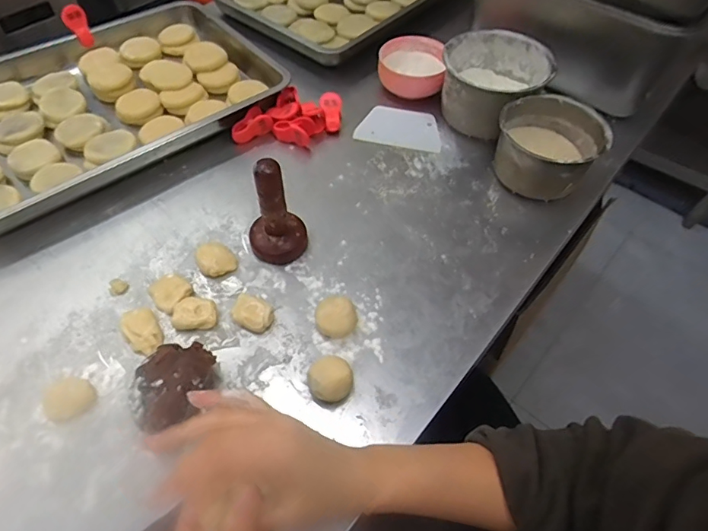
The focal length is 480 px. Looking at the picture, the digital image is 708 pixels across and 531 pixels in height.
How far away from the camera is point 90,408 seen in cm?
45.7

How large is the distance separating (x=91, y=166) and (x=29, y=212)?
94mm

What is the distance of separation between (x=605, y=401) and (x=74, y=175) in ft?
4.231

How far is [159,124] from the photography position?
0.669 metres

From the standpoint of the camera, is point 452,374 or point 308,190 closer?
point 452,374

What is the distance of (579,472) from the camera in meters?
0.340

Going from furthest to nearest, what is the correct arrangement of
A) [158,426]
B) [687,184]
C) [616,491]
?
[687,184]
[158,426]
[616,491]

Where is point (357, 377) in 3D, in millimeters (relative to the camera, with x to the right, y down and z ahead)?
(3, 114, 485)

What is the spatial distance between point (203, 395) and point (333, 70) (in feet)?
2.036

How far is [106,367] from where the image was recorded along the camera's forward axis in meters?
0.482

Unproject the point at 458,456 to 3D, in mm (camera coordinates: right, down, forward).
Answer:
(79, 145, 365)

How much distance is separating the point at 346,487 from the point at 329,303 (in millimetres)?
215

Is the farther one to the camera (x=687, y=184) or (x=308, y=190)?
(x=687, y=184)

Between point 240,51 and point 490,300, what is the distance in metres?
0.551

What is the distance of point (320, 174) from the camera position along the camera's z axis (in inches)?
25.67

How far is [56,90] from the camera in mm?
689

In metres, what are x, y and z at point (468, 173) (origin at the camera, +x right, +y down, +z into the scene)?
(0.156, -0.127, 0.659)

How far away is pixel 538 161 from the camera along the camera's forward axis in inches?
23.17

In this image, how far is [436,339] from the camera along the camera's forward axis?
0.513 meters

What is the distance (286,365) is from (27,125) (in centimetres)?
52.2

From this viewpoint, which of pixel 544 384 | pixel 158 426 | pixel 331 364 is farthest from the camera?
pixel 544 384

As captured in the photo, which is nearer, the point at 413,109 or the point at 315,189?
the point at 315,189

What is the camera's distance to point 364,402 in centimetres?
47.1
